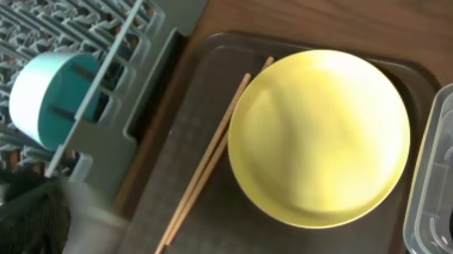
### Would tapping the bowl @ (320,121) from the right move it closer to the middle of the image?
yes

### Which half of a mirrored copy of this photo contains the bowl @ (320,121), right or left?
left

